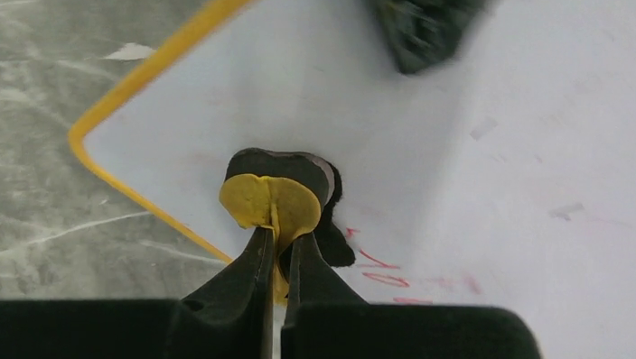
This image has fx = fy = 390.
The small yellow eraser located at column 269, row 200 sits 125 mm from the camera.
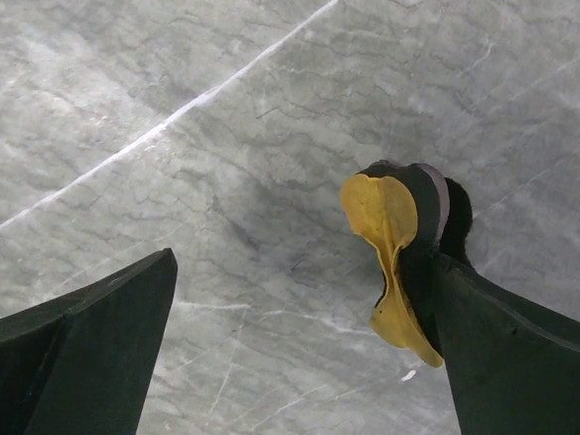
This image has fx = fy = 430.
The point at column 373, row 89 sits 154 mm from the camera.
